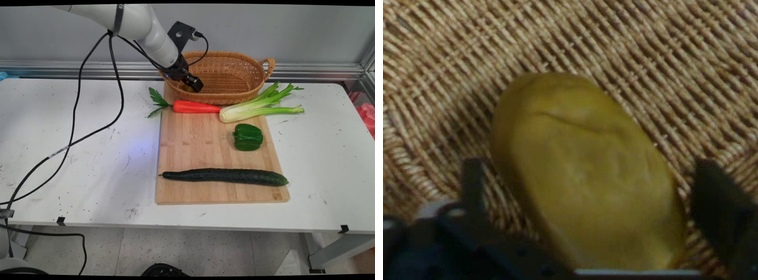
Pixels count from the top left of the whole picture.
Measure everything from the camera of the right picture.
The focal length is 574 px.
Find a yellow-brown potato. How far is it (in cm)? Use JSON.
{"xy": [585, 174], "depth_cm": 18.7}
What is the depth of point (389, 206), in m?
0.23
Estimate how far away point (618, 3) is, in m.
0.27
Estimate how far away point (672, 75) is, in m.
0.25
